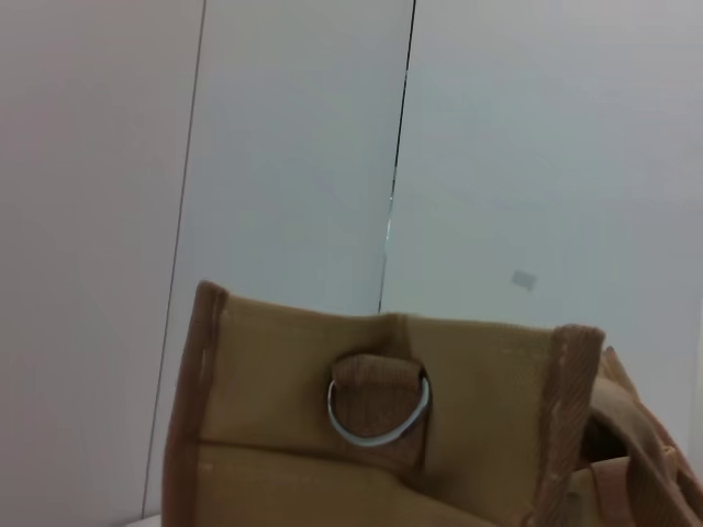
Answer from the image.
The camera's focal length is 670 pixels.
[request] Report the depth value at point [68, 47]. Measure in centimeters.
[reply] About 50.2 centimeters.
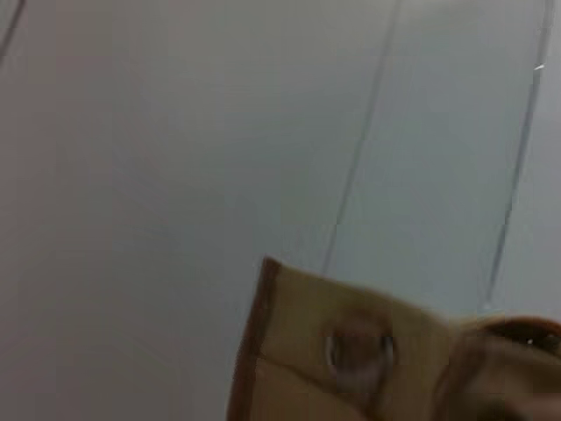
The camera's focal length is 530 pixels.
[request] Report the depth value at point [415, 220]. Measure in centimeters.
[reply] About 80.1 centimeters.
